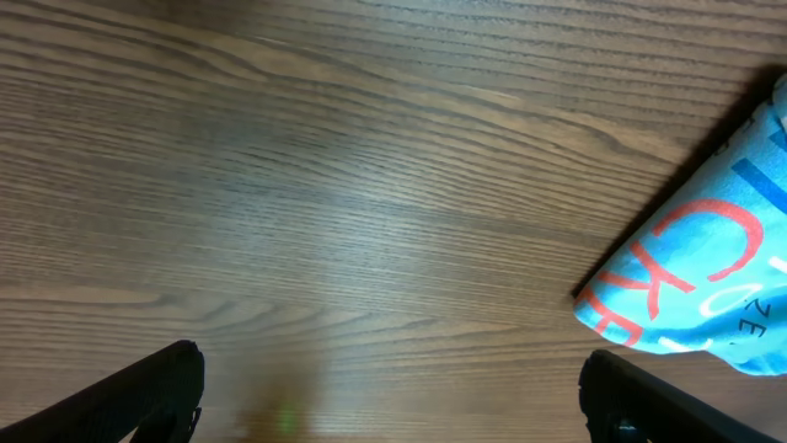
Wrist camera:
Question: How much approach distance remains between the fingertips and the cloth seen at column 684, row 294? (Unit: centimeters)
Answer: Roughly 14.2 cm.

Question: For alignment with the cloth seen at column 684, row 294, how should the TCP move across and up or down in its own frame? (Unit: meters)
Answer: 0.191 m to the right and 0.085 m down.

